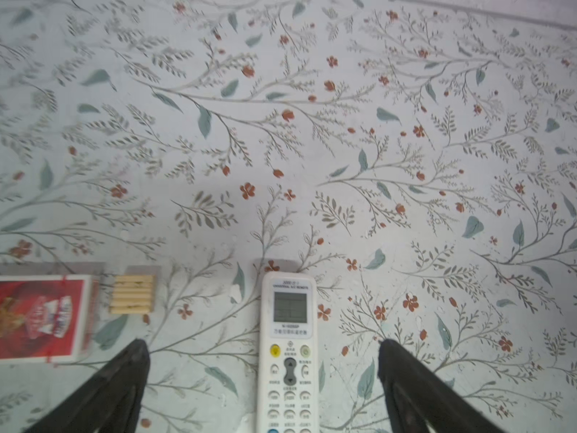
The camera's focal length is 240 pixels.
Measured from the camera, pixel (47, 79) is 0.238 m away.
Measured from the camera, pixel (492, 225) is 0.312 m away.
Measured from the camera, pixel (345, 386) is 0.225 m away.
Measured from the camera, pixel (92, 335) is 0.186 m away.
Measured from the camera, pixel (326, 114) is 0.306 m away.
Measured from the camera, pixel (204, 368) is 0.201 m away.
